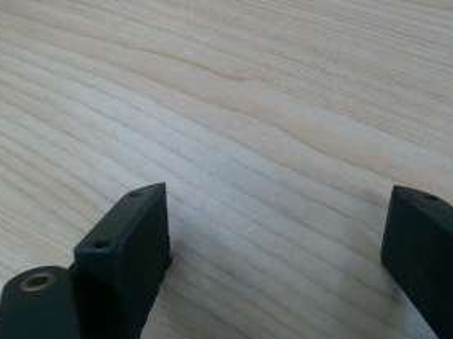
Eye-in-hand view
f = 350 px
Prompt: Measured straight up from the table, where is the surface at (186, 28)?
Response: 0.0 inches

